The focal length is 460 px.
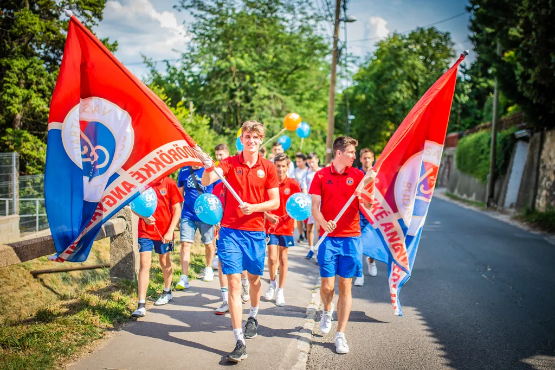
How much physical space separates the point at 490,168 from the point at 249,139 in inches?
886

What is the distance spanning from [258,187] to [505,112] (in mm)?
37877

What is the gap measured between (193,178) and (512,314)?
15.3 feet

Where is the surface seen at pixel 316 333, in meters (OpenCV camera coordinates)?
(0.45, 1.69, 5.19)

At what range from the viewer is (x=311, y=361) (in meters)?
4.41

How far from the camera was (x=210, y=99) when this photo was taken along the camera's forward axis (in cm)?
2269

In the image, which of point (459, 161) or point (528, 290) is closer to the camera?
point (528, 290)

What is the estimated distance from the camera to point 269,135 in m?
22.9

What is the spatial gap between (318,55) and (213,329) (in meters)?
21.8

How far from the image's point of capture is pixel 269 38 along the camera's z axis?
23797mm

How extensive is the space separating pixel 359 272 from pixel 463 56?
256cm

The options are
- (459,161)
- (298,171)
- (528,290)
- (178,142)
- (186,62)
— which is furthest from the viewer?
(459,161)

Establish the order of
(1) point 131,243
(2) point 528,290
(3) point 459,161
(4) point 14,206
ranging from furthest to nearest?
(3) point 459,161 → (4) point 14,206 → (2) point 528,290 → (1) point 131,243

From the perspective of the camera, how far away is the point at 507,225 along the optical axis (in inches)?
666

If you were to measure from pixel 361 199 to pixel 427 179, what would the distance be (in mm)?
852

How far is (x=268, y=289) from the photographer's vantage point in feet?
21.7

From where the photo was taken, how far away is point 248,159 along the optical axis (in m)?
4.63

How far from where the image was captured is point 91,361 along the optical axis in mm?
4020

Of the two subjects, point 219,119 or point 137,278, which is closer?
point 137,278

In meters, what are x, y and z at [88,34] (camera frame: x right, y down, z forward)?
(-1.74, -1.39, 4.21)

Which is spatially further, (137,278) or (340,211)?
(137,278)

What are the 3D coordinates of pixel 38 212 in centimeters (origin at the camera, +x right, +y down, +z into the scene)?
(-707, 83, 1351)

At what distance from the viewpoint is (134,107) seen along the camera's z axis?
4.36 m
